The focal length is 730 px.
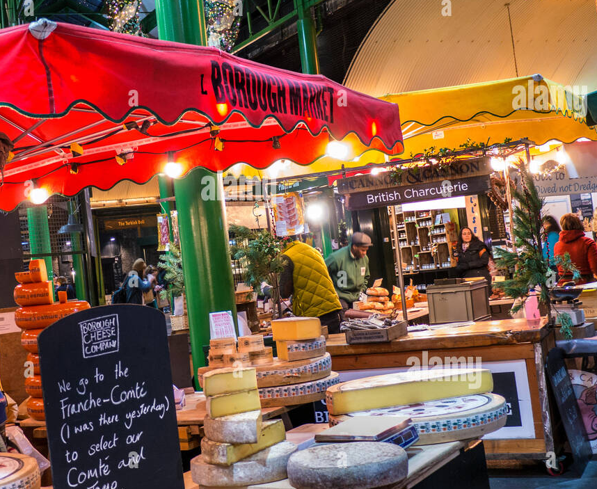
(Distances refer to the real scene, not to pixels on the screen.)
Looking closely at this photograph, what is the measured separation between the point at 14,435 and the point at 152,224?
19.2m

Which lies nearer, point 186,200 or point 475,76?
point 186,200

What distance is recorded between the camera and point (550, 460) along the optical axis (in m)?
5.19

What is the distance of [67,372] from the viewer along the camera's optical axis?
1993mm

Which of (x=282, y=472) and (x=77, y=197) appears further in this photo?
(x=77, y=197)

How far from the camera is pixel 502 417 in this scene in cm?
270

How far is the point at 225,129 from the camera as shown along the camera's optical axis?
429 centimetres

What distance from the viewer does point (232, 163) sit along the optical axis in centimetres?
462

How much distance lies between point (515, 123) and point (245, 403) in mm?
5847

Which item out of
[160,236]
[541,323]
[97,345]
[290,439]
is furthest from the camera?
[160,236]

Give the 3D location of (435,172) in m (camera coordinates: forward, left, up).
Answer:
(8.04, -1.47, 0.78)

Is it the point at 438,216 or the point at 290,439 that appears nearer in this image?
the point at 290,439

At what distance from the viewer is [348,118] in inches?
148

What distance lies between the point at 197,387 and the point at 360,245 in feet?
13.6

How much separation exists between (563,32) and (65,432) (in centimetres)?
1458

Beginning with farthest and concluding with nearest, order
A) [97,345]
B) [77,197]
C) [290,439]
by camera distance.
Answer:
1. [77,197]
2. [290,439]
3. [97,345]

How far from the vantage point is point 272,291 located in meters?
7.85

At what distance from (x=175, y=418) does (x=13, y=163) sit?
283cm

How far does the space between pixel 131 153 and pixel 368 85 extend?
27.6ft

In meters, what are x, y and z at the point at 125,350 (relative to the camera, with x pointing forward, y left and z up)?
(2.16, 0.52, -0.32)

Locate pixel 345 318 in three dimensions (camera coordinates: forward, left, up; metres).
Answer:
(6.72, -0.42, -0.67)

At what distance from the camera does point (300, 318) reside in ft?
11.9

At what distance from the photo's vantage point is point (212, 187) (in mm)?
5590
